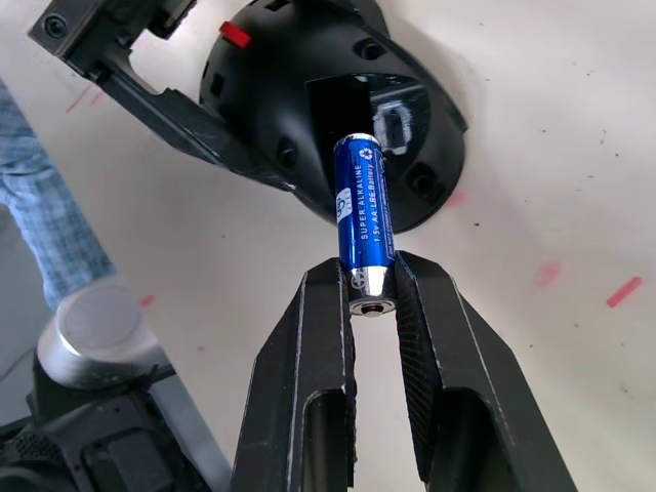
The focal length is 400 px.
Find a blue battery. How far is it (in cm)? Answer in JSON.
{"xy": [362, 205], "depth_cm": 10.6}
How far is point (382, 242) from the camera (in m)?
0.101
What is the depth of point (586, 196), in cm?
12.5
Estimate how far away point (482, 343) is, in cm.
6.6
